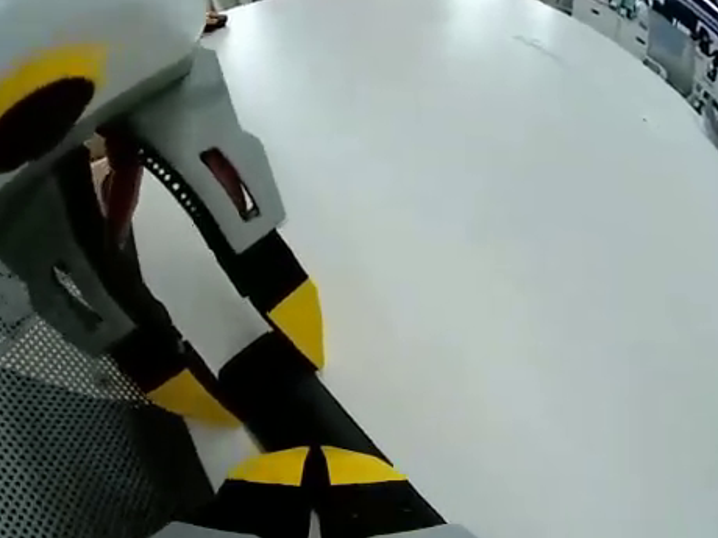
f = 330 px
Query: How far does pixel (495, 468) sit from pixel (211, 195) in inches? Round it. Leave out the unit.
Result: 6
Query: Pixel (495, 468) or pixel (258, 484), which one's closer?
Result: pixel (258, 484)
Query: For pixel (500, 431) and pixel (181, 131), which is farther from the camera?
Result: pixel (500, 431)
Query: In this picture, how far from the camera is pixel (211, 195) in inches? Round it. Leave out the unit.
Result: 4
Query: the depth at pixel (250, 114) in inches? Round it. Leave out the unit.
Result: 10
